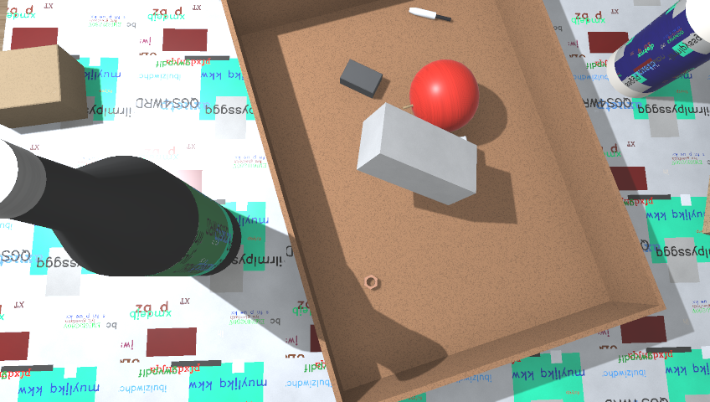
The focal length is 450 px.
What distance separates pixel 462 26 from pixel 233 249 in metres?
0.351

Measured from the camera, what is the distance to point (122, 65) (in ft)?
1.610

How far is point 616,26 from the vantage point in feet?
1.728

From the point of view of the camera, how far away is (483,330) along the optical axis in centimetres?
46.0

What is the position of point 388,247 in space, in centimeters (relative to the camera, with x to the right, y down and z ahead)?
(3.4, 4.8, 46.9)

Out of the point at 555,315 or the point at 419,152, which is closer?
the point at 419,152

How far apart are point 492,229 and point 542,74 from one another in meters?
0.170

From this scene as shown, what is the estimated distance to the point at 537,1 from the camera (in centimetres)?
44.5

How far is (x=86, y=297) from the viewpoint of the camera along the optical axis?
0.450m

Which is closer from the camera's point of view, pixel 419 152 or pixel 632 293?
pixel 419 152

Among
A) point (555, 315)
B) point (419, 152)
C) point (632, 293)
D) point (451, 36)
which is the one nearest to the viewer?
point (419, 152)

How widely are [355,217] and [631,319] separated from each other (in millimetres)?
268

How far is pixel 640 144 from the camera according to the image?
50.4 cm

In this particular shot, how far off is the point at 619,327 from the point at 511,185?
0.182 meters

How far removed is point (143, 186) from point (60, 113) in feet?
0.906

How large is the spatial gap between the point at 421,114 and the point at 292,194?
15.5cm

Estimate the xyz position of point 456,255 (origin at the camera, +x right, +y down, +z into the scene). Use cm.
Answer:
(10.6, 5.7, 47.1)

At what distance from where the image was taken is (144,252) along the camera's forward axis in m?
0.266

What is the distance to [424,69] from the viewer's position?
17.47 inches

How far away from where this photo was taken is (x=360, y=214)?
47.3 cm

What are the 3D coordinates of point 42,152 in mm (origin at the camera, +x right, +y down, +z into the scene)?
(-326, -51, 471)

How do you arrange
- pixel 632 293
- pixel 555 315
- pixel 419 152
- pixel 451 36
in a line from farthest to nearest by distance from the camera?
pixel 451 36
pixel 555 315
pixel 632 293
pixel 419 152

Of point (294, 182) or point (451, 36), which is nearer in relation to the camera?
point (294, 182)
